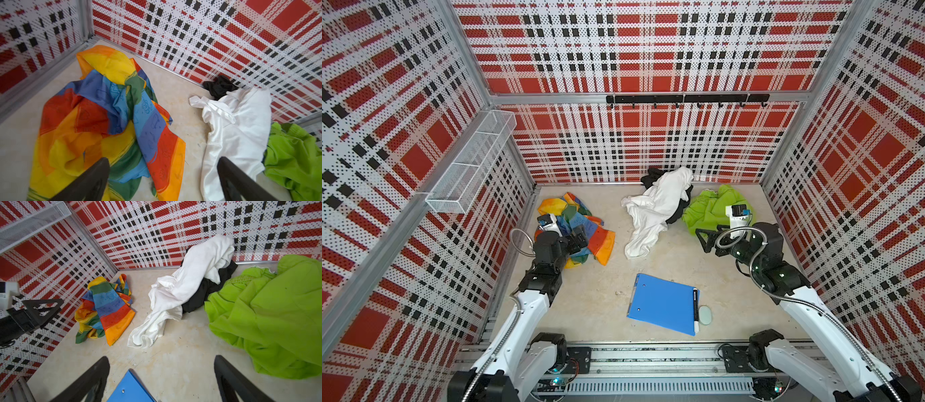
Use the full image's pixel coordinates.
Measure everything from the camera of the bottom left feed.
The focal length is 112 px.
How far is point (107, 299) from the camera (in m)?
0.54
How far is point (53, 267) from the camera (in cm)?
60.2
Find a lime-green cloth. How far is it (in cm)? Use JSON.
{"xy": [270, 314], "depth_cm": 20.8}
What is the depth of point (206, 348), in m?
0.32
